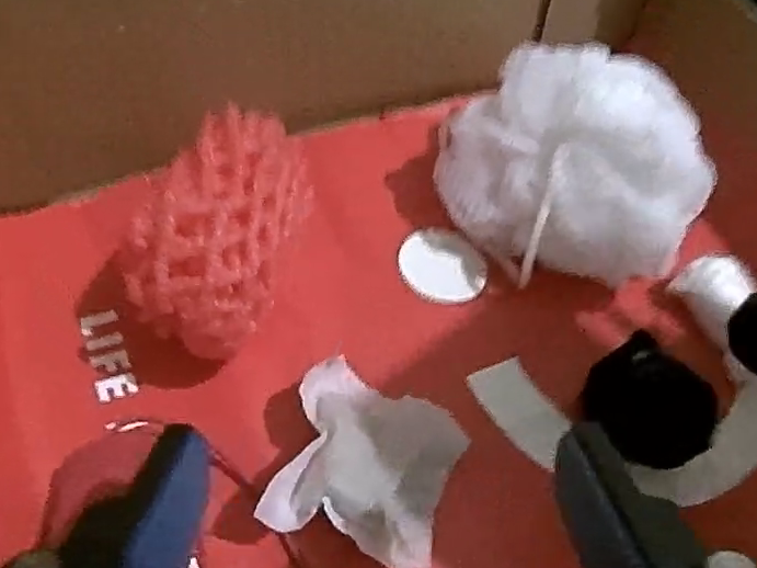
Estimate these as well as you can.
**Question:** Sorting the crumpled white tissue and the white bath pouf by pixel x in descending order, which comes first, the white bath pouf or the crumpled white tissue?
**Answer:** The white bath pouf

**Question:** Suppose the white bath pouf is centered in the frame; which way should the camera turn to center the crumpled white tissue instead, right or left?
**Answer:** Left

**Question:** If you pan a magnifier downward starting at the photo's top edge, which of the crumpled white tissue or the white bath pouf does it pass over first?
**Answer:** The white bath pouf

